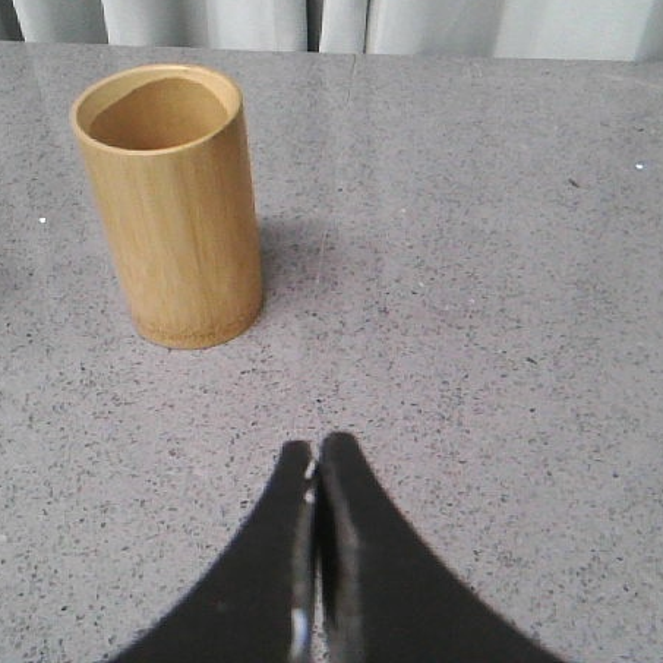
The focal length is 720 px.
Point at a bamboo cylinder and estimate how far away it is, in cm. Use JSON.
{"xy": [161, 135], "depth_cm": 37.8}
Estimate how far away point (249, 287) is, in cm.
39.0
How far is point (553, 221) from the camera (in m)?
0.469
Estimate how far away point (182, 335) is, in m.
0.384
